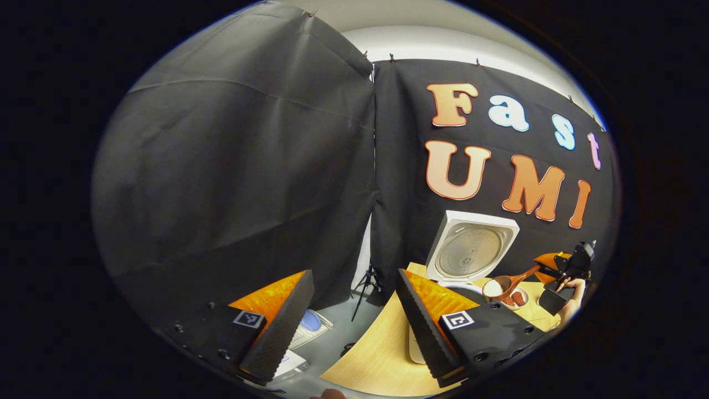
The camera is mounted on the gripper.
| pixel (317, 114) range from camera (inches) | 20.5 |
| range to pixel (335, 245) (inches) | 32.0 |
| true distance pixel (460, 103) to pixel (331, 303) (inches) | 65.8 |
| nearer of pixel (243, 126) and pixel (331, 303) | pixel (243, 126) |
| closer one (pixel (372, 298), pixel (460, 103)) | pixel (460, 103) |
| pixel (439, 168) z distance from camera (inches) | 30.6 |
